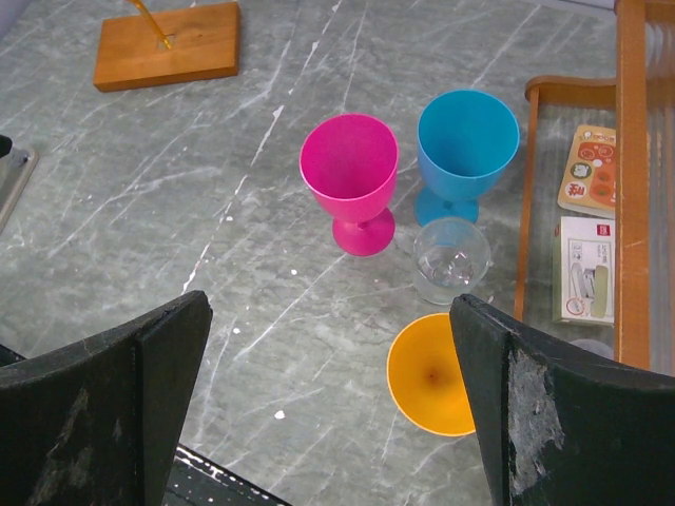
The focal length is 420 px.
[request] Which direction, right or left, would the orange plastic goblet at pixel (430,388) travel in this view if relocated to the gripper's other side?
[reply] left
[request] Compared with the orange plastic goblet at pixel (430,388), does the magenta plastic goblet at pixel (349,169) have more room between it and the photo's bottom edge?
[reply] yes
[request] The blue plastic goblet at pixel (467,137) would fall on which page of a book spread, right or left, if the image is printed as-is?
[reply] right
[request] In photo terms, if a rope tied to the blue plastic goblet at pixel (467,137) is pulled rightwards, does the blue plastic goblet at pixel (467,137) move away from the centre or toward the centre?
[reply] away from the centre
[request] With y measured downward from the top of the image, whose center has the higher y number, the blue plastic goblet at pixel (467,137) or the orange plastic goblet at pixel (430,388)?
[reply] the orange plastic goblet
